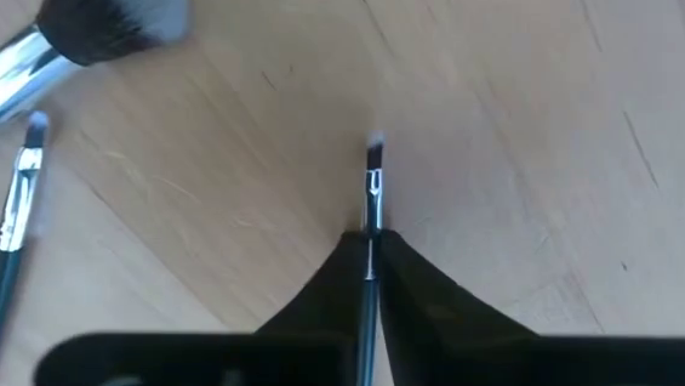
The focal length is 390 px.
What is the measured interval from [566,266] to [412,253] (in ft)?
0.134

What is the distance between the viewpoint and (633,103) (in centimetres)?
8.4

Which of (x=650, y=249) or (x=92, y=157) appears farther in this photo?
(x=650, y=249)

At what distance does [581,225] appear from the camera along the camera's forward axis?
0.095 metres

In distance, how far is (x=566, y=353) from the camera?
3.5cm

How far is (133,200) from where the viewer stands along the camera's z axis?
84 mm

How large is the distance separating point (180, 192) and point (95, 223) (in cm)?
2.1

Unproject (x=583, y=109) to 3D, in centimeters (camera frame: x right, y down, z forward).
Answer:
(5.1, -1.8, 8.4)

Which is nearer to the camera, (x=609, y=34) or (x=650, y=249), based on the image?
(x=609, y=34)

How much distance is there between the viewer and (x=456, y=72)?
0.262ft

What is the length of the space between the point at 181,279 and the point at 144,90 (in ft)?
0.143

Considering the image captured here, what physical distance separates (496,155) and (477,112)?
0.011 metres

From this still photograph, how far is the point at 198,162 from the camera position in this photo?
0.082m

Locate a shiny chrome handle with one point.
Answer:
(7, 81)

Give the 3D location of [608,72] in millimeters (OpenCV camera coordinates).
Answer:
(55, -25, 81)

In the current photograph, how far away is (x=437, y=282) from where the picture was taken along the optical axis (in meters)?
0.077

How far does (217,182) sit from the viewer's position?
84 mm
